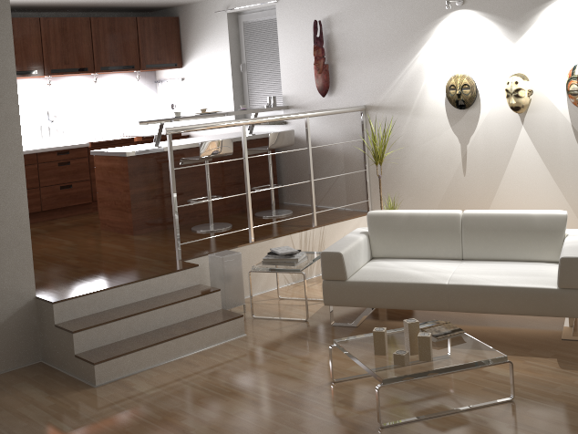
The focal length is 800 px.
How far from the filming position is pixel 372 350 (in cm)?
465

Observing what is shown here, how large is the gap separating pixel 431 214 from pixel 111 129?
5.13m

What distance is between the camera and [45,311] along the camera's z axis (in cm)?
547

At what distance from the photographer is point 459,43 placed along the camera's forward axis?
678cm

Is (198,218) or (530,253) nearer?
(530,253)

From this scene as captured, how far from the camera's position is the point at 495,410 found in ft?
14.3

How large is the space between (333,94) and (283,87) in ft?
2.44

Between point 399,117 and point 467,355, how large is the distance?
11.0 feet

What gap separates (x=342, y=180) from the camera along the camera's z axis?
8.09 m

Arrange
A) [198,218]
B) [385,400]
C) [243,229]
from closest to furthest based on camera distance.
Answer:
[385,400]
[243,229]
[198,218]

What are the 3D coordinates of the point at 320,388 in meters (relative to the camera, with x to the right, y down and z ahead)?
(0.18, 0.99, 4.81)

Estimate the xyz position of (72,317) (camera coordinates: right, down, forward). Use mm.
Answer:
(-1462, 673, 5471)

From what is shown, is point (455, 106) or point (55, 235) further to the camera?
point (55, 235)

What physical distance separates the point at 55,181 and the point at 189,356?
3.98m

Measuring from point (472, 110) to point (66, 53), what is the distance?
14.9ft

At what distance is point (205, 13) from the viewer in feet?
30.3

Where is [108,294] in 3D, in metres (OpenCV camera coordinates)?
(-1.26, 0.53, 5.64)

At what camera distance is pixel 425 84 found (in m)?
7.12

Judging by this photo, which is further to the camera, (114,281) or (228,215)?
(228,215)

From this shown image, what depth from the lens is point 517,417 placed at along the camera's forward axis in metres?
4.28

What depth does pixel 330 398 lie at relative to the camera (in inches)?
184

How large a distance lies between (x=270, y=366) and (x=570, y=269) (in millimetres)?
1976

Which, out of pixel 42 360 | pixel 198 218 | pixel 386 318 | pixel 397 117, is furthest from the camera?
pixel 198 218
